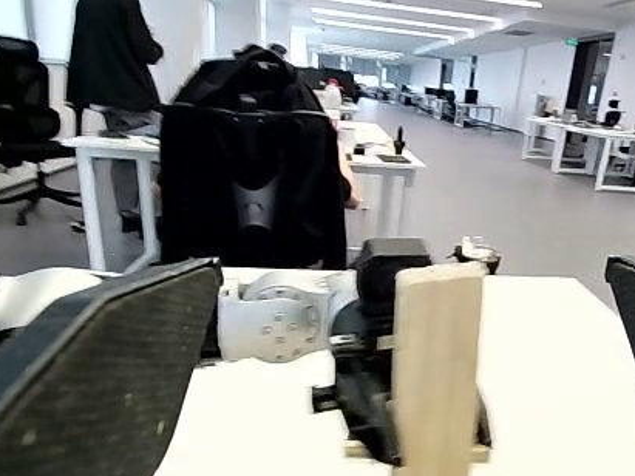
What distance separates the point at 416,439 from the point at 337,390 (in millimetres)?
53

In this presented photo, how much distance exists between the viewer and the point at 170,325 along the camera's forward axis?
85 millimetres

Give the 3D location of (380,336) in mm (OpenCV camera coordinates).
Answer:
(36, 55, 260)

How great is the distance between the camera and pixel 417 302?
0.22 m

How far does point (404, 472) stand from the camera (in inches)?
9.59

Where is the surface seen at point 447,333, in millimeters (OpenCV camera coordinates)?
(64, 47, 224)

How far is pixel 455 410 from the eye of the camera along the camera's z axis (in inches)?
9.24

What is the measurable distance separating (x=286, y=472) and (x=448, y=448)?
22.9 centimetres

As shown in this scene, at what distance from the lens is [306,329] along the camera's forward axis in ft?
1.12

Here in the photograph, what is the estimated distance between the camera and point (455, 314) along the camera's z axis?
0.22 meters

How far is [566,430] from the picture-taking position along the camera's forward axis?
45.1cm

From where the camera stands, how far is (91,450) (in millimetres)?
66

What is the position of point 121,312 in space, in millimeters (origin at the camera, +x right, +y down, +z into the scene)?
(-27, 11, 72)

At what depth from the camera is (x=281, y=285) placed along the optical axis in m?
0.35

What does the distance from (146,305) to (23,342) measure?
1.6 cm
